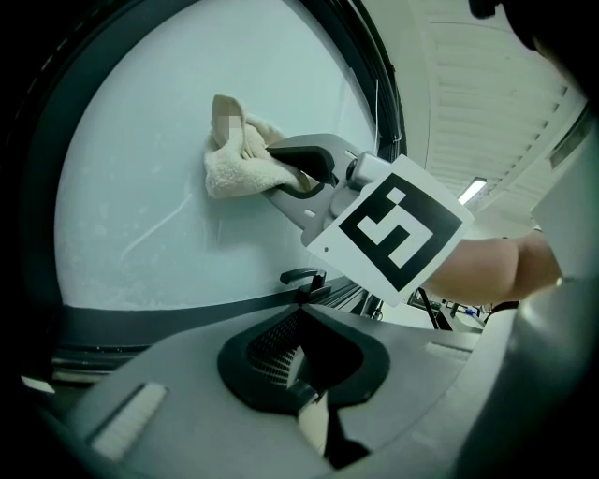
Q1. camera to point (395, 140) distance pls
Measure in centimeters.
A1. 57.9 cm

Q2. camera to point (231, 297) distance pls
Measure in centimeters.
A2. 19.5 cm

Q3. camera to point (395, 128) distance pls
Measure in centimeters.
A3. 51.8 cm

Q4. camera to point (254, 285) distance pls
Measure in centimeters.
A4. 22.3 cm

Q5. camera to point (377, 188) distance pls
Measure in centimeters.
A5. 9.8 cm

